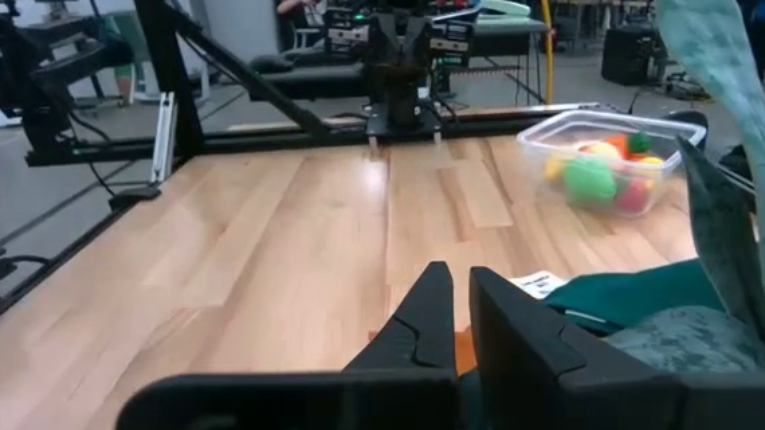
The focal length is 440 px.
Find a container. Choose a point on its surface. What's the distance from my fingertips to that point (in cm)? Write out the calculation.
Where the fingertips would meet: at (453, 282), depth: about 10.9 cm
Container: at (592, 171), depth: about 45.9 cm
Forward = object depth - fingertip depth = 45.9 - 10.9 = 35.0 cm
Right of the fingertips: about 18.2 cm
Down from the fingertips: about -5.8 cm
Total distance = sqrt(forward^2 + right^2 + down^2) = sqrt(35.0^2 + 18.2^2 + (-5.8)^2) = 39.9 cm
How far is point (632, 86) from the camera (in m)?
4.694
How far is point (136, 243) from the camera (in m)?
0.474
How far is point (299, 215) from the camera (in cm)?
51.6
